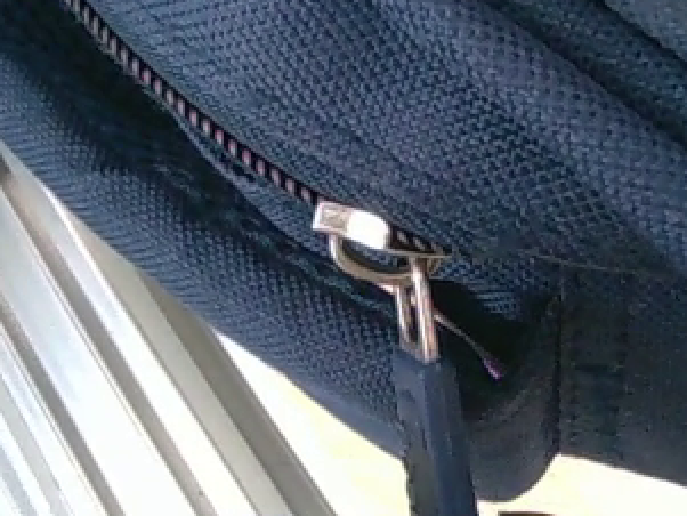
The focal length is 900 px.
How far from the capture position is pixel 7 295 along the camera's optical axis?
260 mm

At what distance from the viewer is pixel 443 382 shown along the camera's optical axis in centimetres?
7.9

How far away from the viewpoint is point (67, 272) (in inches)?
9.47

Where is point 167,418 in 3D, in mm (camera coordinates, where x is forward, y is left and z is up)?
(216, 41, -38)

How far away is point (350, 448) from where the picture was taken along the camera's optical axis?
0.594 ft

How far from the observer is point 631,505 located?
0.471 feet

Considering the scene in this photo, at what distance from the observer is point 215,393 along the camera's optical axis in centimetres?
20.6

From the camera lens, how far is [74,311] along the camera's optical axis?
240 mm

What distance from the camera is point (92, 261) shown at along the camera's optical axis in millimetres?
232

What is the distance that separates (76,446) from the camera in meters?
0.243
